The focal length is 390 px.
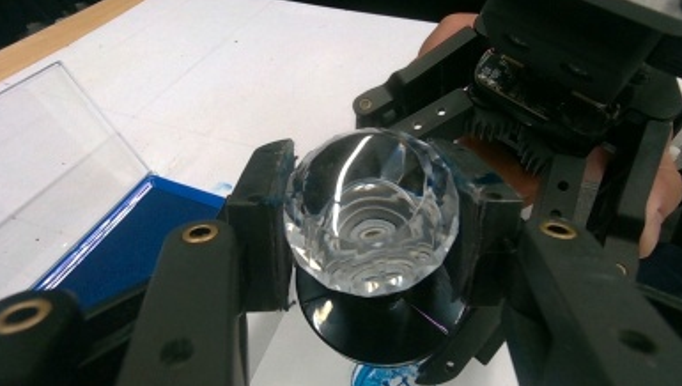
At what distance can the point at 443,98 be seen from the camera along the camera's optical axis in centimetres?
14.8

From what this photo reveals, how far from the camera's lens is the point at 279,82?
37.6 cm

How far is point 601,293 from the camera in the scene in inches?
2.38

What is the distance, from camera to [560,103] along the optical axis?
128 millimetres

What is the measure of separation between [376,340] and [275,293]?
29 millimetres

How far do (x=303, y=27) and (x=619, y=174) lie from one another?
40.8 cm

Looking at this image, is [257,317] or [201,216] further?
[201,216]

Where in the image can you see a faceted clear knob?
(369, 213)

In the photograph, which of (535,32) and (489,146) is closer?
(535,32)

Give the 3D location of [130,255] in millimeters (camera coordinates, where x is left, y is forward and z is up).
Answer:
(121, 220, -36)

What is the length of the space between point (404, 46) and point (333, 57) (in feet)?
0.27

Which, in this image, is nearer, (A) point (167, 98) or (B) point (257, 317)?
(B) point (257, 317)

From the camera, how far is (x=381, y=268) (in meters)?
0.08

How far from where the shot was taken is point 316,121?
33.5cm

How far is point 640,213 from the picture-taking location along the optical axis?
0.11 metres

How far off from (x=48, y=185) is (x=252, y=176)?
26.7cm

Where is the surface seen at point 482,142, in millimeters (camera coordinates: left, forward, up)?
(-57, 155, 20)

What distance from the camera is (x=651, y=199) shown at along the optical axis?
0.12m
